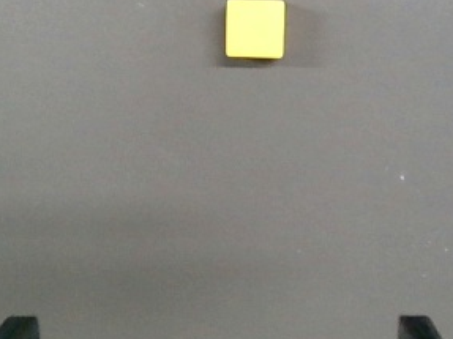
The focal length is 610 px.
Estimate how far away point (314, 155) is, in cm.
59.7
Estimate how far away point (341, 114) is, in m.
0.589
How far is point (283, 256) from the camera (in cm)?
61.5
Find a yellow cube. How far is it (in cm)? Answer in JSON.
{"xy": [254, 21], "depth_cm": 53.3}
